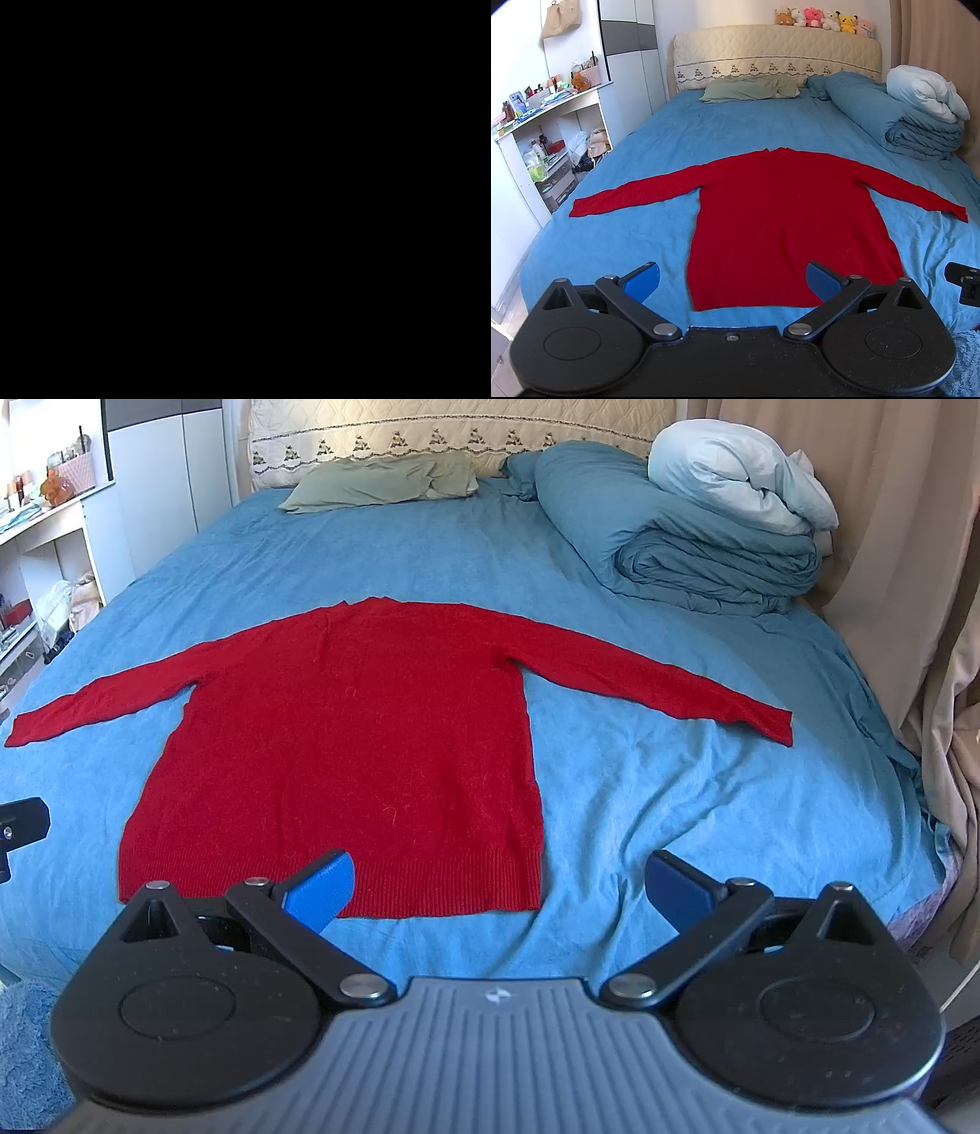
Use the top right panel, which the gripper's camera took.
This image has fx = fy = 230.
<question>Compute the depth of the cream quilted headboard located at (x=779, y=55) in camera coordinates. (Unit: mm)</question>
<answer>1453 millimeters.</answer>
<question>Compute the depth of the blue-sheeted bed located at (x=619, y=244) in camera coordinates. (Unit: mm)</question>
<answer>451 millimeters.</answer>
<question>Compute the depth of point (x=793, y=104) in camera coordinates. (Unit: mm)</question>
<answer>1230 millimeters.</answer>
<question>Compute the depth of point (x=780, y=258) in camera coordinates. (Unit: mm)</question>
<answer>399 millimeters.</answer>
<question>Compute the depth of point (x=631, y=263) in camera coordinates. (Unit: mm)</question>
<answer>409 millimeters.</answer>
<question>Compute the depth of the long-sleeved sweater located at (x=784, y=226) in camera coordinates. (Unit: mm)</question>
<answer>465 millimeters.</answer>
